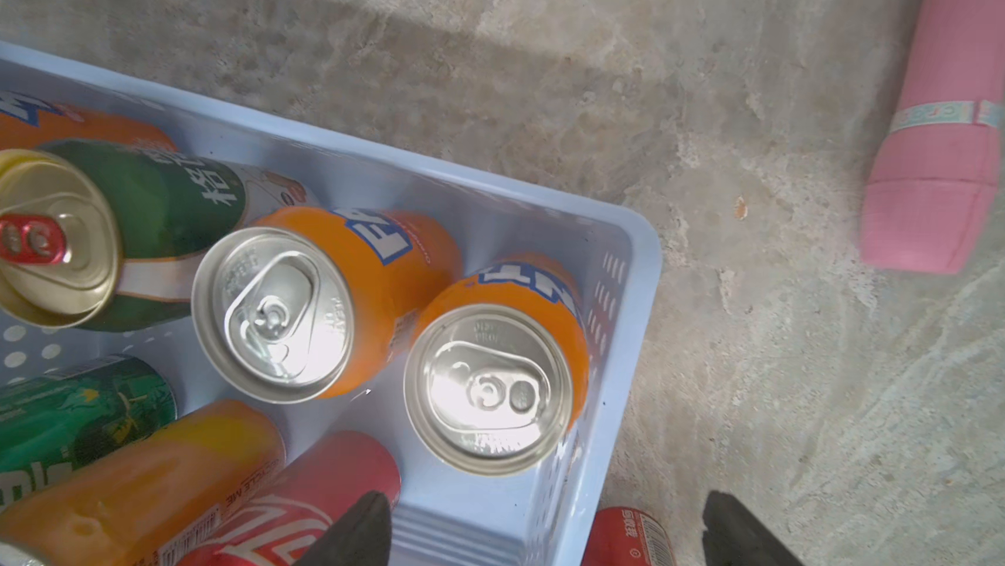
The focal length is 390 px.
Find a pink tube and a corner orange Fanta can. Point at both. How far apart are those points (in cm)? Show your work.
Pink tube: at (932, 184), depth ~ 17.4 cm
Corner orange Fanta can: at (498, 362), depth ~ 12.4 cm
Gap across the image ~ 19.6 cm
Depth gap = 17.4 - 12.4 = 5.0 cm
Distance = sqrt(gap across the image**2 + depth gap**2) = sqrt(19.6**2 + 5.0**2) = 20.2 cm
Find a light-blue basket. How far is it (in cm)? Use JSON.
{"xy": [490, 538], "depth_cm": 26.3}
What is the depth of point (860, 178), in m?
0.21
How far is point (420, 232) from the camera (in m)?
0.19
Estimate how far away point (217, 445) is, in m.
0.22
